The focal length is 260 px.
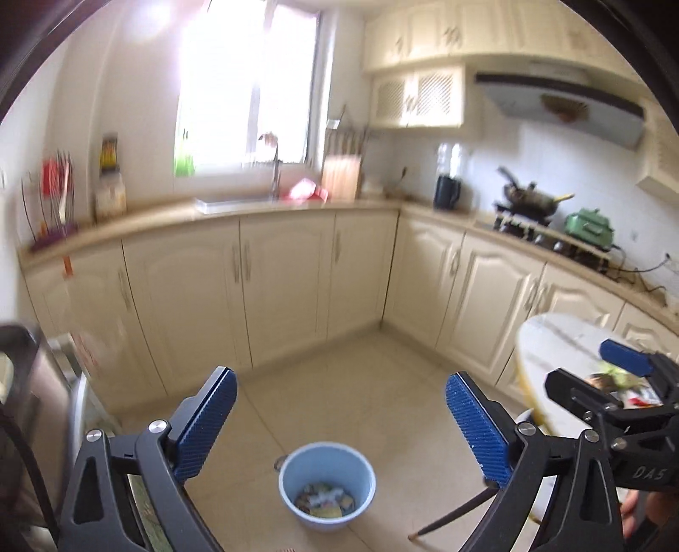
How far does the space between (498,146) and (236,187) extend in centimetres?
166.3

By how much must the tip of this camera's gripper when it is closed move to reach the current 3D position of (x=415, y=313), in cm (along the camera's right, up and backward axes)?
(43.0, -7.9, -141.5)

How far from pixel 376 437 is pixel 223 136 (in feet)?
6.16

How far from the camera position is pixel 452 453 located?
1067 millimetres

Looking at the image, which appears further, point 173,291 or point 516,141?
point 516,141

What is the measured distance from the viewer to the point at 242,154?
1.43 metres

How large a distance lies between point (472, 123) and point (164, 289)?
1.82 m

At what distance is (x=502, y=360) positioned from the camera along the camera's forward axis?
1.13 meters

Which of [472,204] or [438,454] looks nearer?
[438,454]

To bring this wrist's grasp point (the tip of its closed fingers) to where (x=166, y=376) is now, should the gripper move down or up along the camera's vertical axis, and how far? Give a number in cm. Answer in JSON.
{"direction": "down", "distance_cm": 31.1}

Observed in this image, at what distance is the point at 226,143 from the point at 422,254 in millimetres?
1338

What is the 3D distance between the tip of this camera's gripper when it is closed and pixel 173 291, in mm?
951

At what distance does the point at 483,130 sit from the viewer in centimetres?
137.4

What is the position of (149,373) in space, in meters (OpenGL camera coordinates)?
(-0.788, -0.326, -0.861)

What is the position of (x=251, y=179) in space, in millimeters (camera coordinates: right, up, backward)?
(-542, 683, -1438)

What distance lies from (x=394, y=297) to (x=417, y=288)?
0.19m

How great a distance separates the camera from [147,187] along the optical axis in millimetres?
1053

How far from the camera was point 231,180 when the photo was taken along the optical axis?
54.17 inches

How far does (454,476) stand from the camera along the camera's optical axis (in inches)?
36.94

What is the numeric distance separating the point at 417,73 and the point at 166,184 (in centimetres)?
170.1

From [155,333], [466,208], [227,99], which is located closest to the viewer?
[155,333]

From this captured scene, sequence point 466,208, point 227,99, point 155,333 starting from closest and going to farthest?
point 155,333 → point 227,99 → point 466,208

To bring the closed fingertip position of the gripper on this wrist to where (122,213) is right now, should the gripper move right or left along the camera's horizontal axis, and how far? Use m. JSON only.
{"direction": "left", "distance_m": 1.092}

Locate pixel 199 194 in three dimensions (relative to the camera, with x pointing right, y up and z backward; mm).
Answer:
(-795, 557, -1279)

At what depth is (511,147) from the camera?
1.27 metres

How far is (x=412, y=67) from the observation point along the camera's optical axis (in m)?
1.24
